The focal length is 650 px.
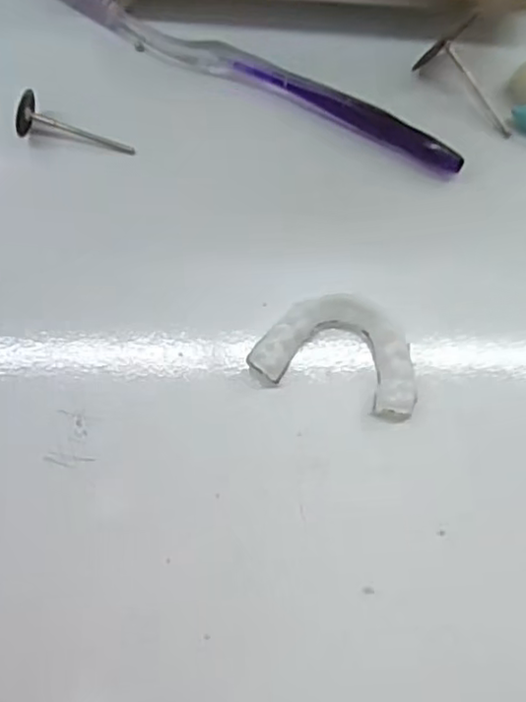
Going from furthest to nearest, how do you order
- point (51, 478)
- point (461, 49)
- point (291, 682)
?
point (461, 49) > point (51, 478) > point (291, 682)

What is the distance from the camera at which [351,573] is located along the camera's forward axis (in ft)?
0.722

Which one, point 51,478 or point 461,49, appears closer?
point 51,478

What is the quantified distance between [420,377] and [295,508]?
0.217ft

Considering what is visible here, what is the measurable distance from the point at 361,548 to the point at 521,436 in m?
0.074

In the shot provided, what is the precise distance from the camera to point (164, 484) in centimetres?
23.1

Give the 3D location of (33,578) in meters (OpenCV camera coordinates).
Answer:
(-0.078, 0.078, 0.223)

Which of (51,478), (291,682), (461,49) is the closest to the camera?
(291,682)

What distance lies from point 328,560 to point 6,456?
0.122 m

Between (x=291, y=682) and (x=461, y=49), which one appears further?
(x=461, y=49)

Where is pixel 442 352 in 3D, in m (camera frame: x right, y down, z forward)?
(0.068, 0.001, 0.240)

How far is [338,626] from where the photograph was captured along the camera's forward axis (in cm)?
21.6

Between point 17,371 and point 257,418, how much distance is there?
0.300 ft

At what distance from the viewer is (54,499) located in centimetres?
23.2

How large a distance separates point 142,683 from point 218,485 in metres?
0.069

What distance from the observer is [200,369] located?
9.57 inches

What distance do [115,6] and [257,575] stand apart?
0.234 meters

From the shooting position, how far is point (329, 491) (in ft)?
0.751

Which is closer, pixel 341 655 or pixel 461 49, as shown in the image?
pixel 341 655

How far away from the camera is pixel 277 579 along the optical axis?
8.73 inches

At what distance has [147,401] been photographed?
0.240 meters

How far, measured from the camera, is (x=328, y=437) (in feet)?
0.769

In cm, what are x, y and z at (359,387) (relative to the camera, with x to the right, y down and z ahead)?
(3.6, 1.4, 23.8)
